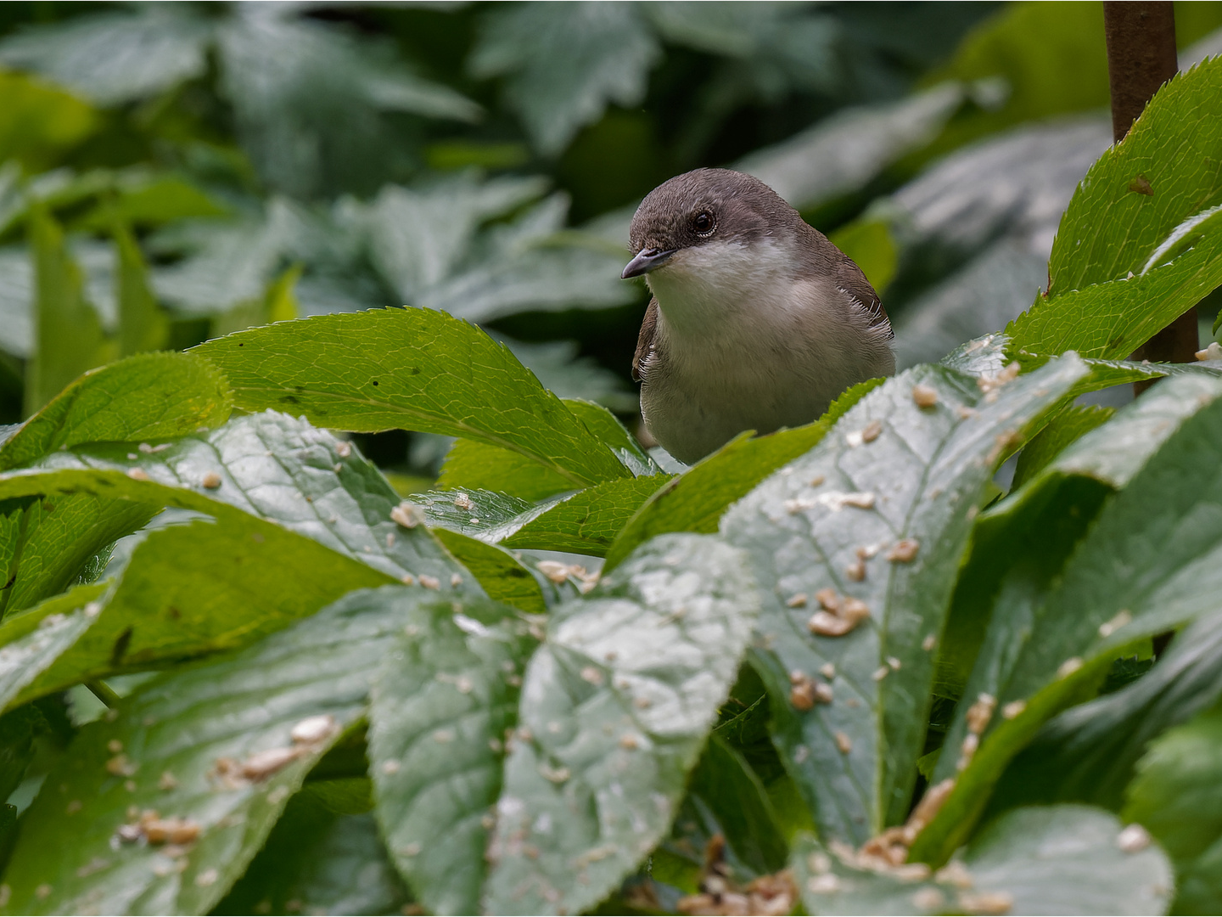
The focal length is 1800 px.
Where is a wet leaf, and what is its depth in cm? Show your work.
Position in the image: (614, 722)
Edges: (520, 911), (706, 539)
Size in the image = sqrt((706 - 520)^2 + (911 - 539)^2) = 416 px
Real size ≈ 7.0 cm
Distance from the camera = focal length * real size / size in the image = 1800 * 7.0 / 416 = 30.3 cm
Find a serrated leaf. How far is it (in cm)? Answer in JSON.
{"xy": [224, 490], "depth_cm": 33.6}
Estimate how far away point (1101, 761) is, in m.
0.310
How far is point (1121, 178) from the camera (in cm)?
40.9
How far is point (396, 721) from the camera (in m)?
0.299
